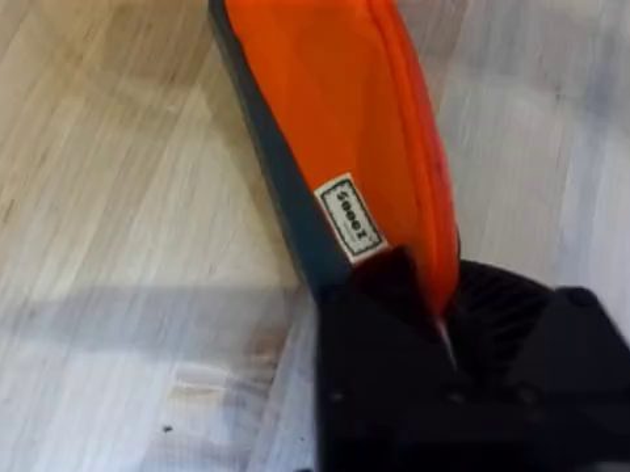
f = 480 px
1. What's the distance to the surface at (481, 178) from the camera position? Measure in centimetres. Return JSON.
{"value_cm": 29.3}
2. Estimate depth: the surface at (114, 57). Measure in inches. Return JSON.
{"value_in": 10.7}
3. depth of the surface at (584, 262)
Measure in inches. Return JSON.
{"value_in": 11.6}
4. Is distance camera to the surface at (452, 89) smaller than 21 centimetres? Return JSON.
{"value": false}
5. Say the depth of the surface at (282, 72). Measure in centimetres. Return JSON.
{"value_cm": 21.8}
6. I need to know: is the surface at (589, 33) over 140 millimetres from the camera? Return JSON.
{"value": true}
